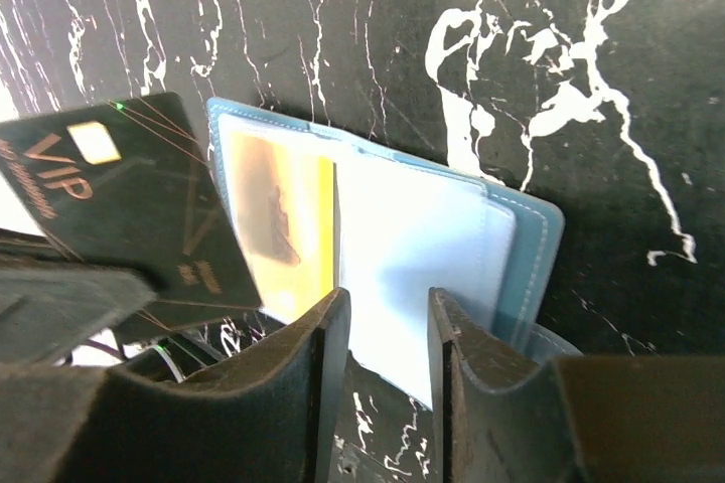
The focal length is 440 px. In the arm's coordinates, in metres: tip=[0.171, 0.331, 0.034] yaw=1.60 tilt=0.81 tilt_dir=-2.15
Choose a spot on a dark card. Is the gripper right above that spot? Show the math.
Dark card: pixel (104, 168)
Going straight down, the gripper lands at: (405, 285)
Offset right in the picture ≈ -0.064 m
Offset up in the picture ≈ 0.045 m
Picture right, in the arm's axes = (cos(yaw), sin(yaw)) = (cos(1.60), sin(1.60)) = (-0.029, 1.000)
Picture up, in the arm's axes = (-sin(yaw), cos(yaw)) = (-1.000, -0.029)
Move = offset right × picture right + offset up × picture up = -0.064 × (-0.029, 1.000) + 0.045 × (-1.000, -0.029) = (-0.043, -0.065) m
Target = tip + move = (0.171, 0.331) + (-0.043, -0.065) = (0.128, 0.266) m
Distance to move = √((-0.043)² + (-0.065)²) = 0.078 m
Lined up (within 0.02 m)? 0.078 ≥ 0.02, so no
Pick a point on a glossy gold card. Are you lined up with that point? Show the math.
Glossy gold card: pixel (278, 175)
Going straight down, the gripper lands at: (405, 285)
Offset right in the picture ≈ -0.060 m
Offset up in the picture ≈ 0.031 m
Picture right, in the arm's axes = (cos(yaw), sin(yaw)) = (cos(1.60), sin(1.60)) = (-0.029, 1.000)
Picture up, in the arm's axes = (-sin(yaw), cos(yaw)) = (-1.000, -0.029)
Move = offset right × picture right + offset up × picture up = -0.060 × (-0.029, 1.000) + 0.031 × (-1.000, -0.029) = (-0.029, -0.061) m
Target = tip + move = (0.171, 0.331) + (-0.029, -0.061) = (0.142, 0.270) m
Distance to move = √((-0.029)² + (-0.061)²) = 0.068 m
Lined up (within 0.02 m)? 0.068 ≥ 0.02, so no
